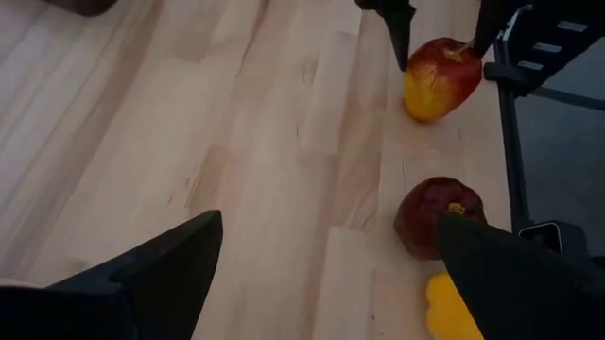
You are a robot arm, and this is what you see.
Input: Scanning this image right to left, as in Arabic, would you reach the fruit at (441, 76) before or after the centre?
Output: before
Input: If this photo were cut into a left photo and a right photo, which one, right or left, would the fruit at (441, 76) mostly fit into?
Output: right
Input: If the gripper moves right in the camera's view, relative to the yellow bell pepper at (450, 322) is it heading toward it or away from it?
Output: toward it
Input: Of the gripper's left or right sides in the wrist camera view, which one has the yellow bell pepper at (450, 322)?
Output: right
Input: Suppose the picture is drawn on a screen starting at its bottom row. Which shows up first, the fruit at (441, 76) or the yellow bell pepper at (450, 322)?
Output: the yellow bell pepper
